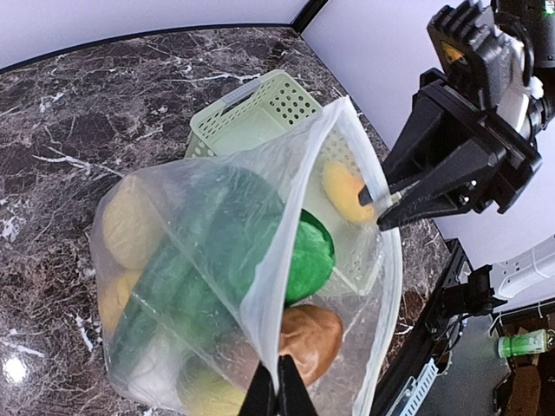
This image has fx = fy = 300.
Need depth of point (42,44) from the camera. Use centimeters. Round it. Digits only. 32
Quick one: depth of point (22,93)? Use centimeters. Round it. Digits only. 29
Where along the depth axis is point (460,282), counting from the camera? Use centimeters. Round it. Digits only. 60
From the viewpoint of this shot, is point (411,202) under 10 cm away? no
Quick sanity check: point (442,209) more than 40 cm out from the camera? no
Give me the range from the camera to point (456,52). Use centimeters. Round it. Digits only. 9
